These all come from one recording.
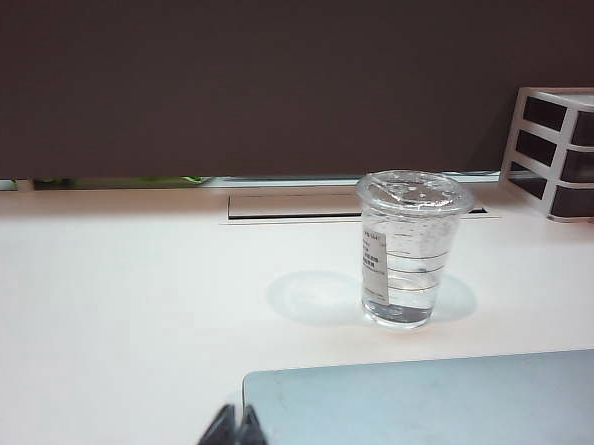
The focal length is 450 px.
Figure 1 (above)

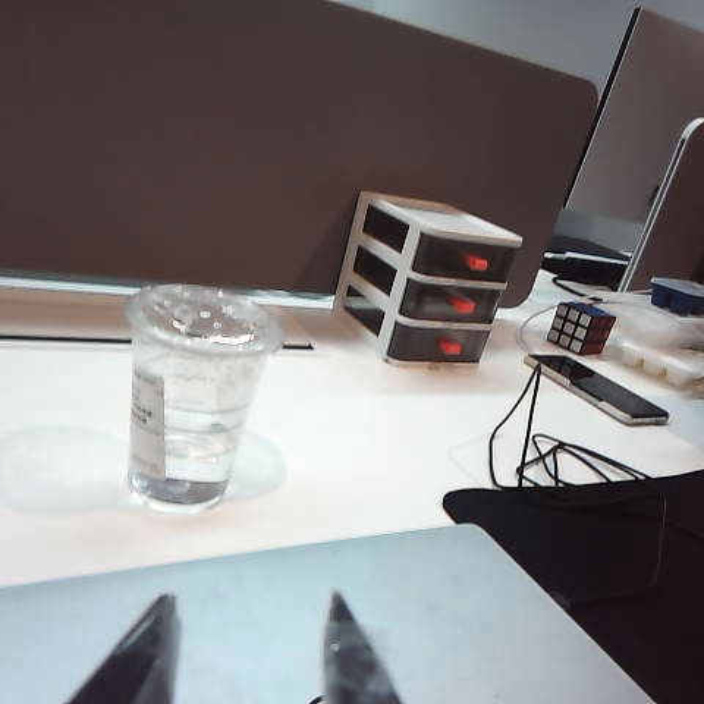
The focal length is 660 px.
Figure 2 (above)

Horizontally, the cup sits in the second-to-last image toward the right.
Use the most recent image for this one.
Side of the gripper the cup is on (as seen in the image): left
